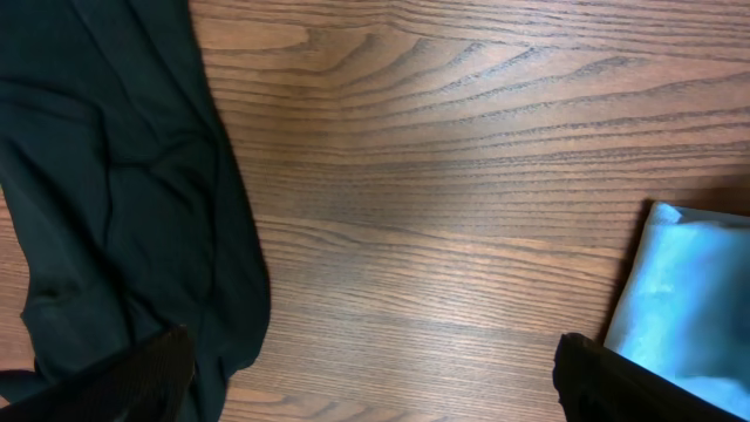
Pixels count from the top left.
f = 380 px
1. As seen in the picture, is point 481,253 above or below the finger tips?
above
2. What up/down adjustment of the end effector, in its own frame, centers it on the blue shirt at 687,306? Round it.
down by 9 cm
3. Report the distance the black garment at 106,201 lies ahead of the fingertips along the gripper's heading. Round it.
17 cm
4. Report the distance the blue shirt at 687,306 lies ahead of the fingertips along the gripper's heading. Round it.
12 cm
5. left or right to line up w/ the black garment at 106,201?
left
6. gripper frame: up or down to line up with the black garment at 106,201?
down
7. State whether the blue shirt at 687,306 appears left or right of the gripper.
right
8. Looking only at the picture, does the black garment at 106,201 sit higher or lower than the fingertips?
higher
